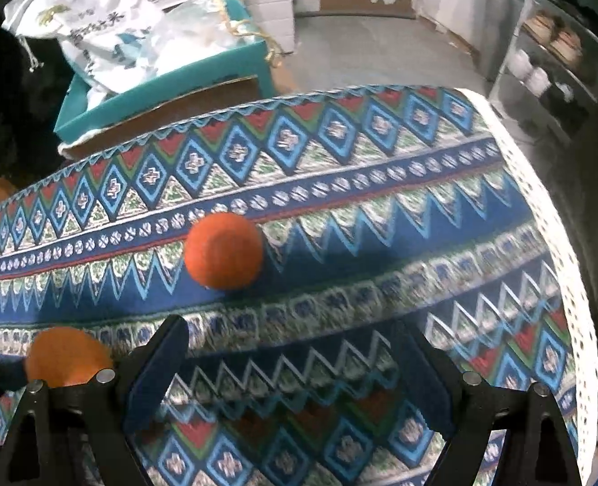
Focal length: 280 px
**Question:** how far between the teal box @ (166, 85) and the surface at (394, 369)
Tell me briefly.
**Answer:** Somewhere around 40.7 cm.

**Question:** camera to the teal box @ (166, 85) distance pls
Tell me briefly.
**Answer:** Looks like 30.4 cm.

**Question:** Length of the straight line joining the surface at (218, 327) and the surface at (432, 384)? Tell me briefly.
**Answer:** About 12.6 cm, straight-line.

